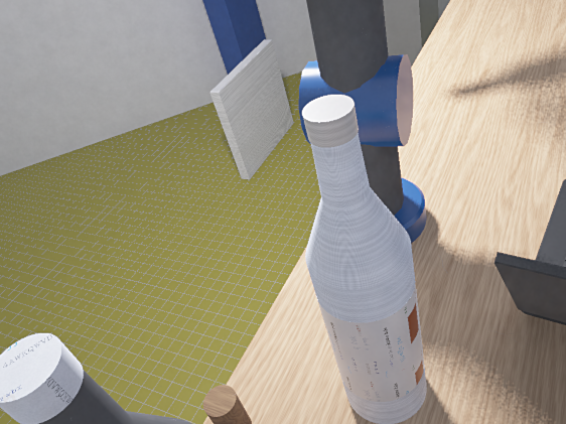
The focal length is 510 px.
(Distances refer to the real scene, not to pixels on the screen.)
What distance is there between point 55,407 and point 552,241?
1.699 feet

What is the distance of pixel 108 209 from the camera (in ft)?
8.466

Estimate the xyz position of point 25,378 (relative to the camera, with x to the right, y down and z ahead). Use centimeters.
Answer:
(-9.6, 6.2, 19.0)

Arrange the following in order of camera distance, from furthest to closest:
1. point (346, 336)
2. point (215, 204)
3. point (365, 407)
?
point (215, 204), point (365, 407), point (346, 336)

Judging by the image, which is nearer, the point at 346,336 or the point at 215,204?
the point at 346,336

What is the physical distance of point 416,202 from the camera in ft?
1.995

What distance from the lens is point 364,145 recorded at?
534 millimetres

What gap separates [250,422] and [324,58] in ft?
1.162

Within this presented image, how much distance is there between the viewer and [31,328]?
205.1 cm

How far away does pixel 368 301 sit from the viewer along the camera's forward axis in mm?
340

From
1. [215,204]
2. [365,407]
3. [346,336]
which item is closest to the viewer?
[346,336]

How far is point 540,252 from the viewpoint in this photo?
0.536 meters

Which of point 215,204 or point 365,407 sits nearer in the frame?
point 365,407

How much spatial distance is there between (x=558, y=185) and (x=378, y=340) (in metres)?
0.393

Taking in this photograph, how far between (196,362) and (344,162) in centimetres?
156.1

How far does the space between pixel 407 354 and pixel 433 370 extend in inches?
4.13

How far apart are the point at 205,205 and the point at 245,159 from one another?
28.8 cm

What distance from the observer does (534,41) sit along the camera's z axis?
910 mm

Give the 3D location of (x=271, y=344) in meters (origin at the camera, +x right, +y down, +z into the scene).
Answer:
(-0.012, 0.144, 0.545)

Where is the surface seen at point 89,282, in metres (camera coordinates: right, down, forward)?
(-0.829, 0.302, 2.184)

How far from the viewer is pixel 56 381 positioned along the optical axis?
19.1 cm

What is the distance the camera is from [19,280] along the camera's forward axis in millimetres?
2313
